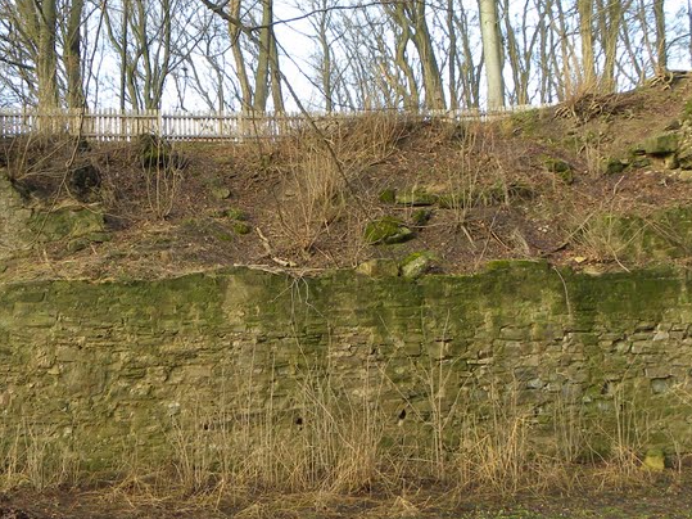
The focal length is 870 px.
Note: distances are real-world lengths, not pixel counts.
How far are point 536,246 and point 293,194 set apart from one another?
3210mm

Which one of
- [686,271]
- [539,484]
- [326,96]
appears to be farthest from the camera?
[686,271]

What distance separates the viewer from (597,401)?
9557 mm

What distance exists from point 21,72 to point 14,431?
810 centimetres

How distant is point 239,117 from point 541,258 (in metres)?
5.68

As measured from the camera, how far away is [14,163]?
37.7ft

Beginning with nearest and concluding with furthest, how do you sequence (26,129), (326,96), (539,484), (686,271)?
(326,96)
(539,484)
(686,271)
(26,129)

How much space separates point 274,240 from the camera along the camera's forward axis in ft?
35.1

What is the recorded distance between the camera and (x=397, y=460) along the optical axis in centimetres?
895

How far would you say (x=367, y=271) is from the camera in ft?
31.4

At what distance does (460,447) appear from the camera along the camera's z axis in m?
9.10

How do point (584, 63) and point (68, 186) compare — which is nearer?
point (68, 186)

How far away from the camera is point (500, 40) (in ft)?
55.4

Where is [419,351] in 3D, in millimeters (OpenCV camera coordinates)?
(746, 958, 9371)

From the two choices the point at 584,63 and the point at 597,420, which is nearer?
the point at 597,420

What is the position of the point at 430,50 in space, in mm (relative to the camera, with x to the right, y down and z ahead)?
(1992, -5011, 21010)

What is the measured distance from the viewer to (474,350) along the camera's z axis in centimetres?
947

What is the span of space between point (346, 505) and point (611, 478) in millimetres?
2604

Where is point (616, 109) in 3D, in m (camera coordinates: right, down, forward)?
(4.12, -2.32, 13.91)

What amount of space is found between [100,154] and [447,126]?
5.37 m

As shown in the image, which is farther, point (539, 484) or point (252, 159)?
point (252, 159)

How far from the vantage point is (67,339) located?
30.5ft

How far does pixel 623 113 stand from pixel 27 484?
10.2 metres
